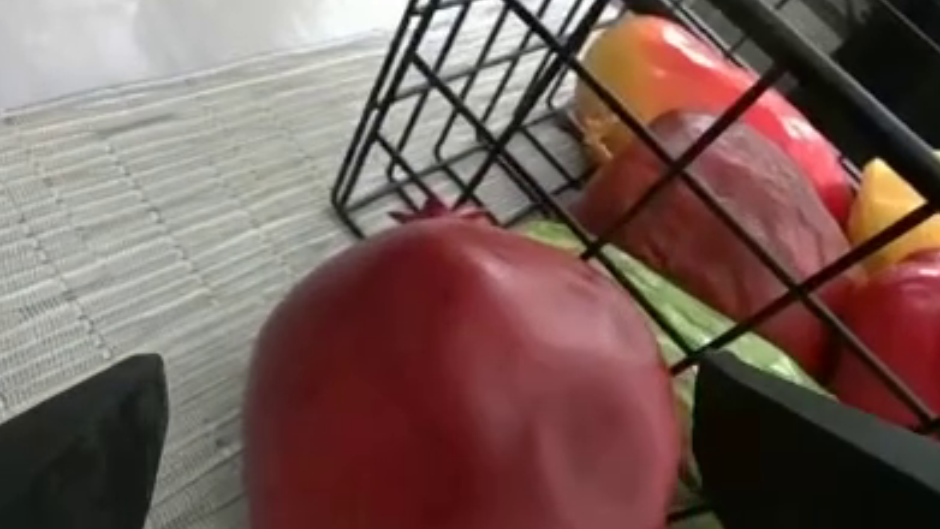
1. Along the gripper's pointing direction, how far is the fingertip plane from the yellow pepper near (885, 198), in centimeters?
12.5 cm.
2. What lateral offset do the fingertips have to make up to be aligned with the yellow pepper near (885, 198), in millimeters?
Right: 140 mm.
